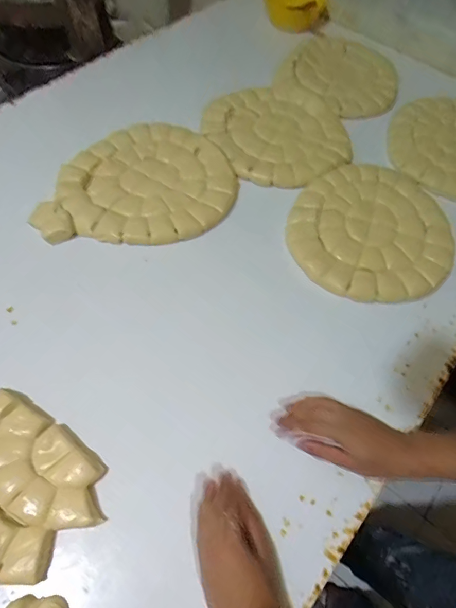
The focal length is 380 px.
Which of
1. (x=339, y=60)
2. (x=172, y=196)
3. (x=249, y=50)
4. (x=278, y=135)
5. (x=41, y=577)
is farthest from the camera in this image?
(x=249, y=50)

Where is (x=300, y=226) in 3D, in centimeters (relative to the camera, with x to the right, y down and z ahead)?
(12.5, -13.3, 64.8)

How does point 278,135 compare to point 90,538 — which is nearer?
point 90,538

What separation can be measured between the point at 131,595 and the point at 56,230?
0.524 metres

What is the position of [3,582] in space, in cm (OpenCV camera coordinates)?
(-24.1, 29.9, 40.6)

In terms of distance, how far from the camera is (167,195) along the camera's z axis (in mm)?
689

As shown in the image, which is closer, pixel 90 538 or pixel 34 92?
pixel 90 538

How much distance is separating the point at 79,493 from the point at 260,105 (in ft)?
2.627

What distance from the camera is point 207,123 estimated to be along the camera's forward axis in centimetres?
80.3

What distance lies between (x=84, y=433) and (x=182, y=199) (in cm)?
48.7

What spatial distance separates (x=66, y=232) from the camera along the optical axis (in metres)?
0.630

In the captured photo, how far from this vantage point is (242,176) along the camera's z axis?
735 mm

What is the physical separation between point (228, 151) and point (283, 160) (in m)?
0.110

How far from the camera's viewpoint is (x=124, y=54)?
3.533 ft

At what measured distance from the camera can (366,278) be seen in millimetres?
652

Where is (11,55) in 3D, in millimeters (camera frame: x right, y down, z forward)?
(-577, -662, 1007)

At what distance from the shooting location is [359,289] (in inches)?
25.83

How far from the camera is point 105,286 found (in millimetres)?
797

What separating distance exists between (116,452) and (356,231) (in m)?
0.620

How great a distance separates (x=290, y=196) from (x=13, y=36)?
0.891 metres

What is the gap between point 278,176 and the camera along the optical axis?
733 mm

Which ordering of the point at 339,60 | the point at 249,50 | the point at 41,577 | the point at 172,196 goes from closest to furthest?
1. the point at 41,577
2. the point at 172,196
3. the point at 339,60
4. the point at 249,50

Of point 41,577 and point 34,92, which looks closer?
point 41,577
